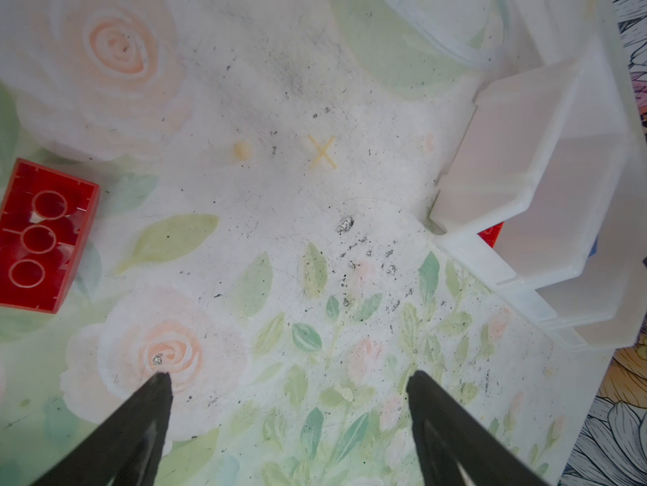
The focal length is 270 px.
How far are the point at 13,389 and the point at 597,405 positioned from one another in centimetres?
99.1

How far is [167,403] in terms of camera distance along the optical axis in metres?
0.088

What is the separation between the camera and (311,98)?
196 millimetres

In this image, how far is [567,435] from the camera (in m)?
0.590

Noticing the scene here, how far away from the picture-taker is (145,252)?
6.10 inches

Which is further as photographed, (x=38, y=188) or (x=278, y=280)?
(x=278, y=280)

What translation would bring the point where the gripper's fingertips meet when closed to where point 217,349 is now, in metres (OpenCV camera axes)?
(-0.066, 0.023, 0.094)

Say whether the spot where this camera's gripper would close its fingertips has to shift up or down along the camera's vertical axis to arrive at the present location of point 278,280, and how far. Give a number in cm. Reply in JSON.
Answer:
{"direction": "up", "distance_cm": 2.2}

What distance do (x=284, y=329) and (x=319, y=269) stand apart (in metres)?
0.053

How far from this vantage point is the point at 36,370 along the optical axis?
136 millimetres

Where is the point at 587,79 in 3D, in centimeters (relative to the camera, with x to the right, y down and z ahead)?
(21.6, -12.7, 25.0)

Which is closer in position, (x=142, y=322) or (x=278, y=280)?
(x=142, y=322)

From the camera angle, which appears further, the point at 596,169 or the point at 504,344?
the point at 504,344

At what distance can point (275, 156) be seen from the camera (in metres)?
0.189

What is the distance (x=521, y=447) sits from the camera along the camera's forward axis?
49.0 cm

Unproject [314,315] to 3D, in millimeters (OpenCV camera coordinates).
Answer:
(-9, 56, 230)

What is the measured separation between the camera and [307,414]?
0.243 metres

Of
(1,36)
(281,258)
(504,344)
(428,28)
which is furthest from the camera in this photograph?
(504,344)

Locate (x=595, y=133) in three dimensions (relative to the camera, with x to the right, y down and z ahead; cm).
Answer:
(25.9, -9.9, 29.4)

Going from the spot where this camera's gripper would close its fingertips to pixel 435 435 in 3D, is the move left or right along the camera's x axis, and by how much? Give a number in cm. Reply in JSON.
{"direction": "right", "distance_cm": 4.5}

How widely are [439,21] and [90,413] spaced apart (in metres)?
0.383

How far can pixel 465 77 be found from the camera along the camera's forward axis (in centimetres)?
27.7

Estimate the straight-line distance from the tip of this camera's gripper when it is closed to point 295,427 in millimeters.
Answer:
176

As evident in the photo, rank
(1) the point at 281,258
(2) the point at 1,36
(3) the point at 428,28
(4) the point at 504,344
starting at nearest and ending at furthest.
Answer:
1. (2) the point at 1,36
2. (1) the point at 281,258
3. (3) the point at 428,28
4. (4) the point at 504,344

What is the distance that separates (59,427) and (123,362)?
46 mm

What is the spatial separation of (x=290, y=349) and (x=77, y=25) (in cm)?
23.2

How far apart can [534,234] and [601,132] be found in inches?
4.15
